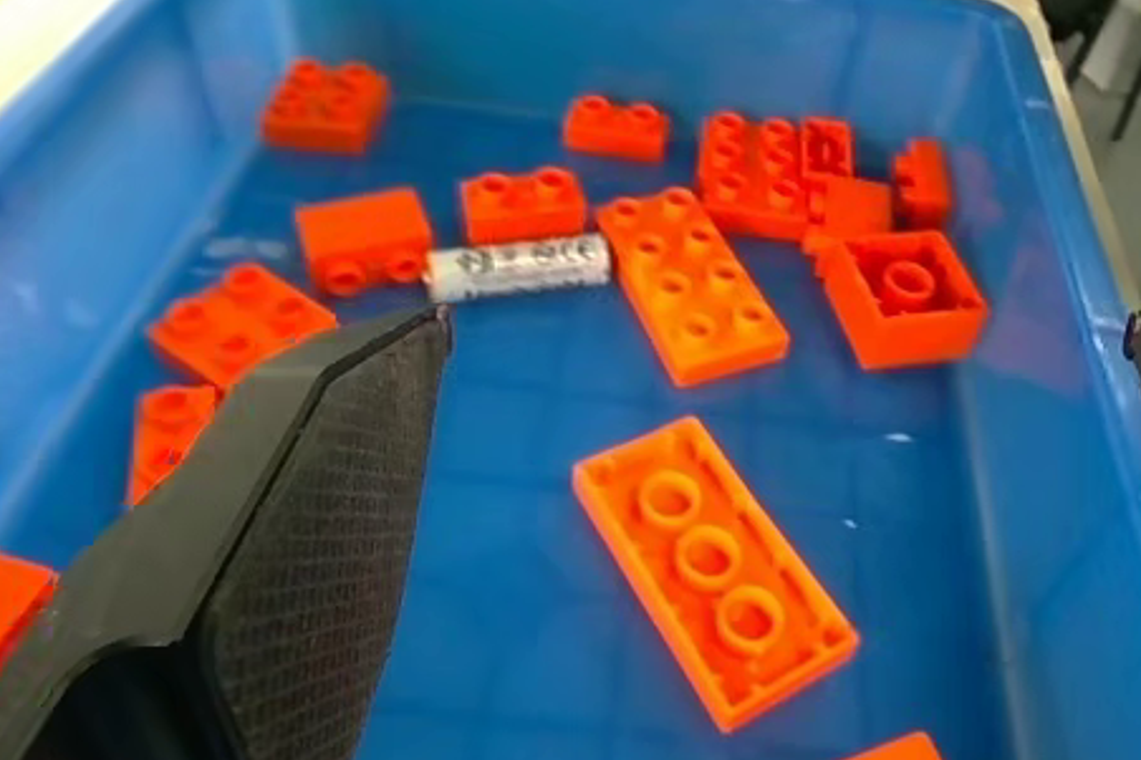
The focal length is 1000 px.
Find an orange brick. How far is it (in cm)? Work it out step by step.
Position in the image: (745, 617)
Opposite edges: (638, 439), (795, 693)
Size in pixels = sqrt((795 - 638)**2 + (693 - 439)**2) = 299 px
True size ~ 5.9 cm
Distance from the camera = focal length * true size / size in pixels = 1000 * 5.9 / 299 = 19.7 cm
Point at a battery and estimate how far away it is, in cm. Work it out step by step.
Position in the image: (465, 273)
Opposite edges: (424, 278), (610, 255)
Size in pixels = sqrt((610 - 424)**2 + (278 - 255)**2) = 187 px
True size ~ 4.5 cm
Distance from the camera = focal length * true size / size in pixels = 1000 * 4.5 / 187 = 24.1 cm
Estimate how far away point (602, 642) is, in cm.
19.1
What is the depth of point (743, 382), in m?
0.241
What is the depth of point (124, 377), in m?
0.220
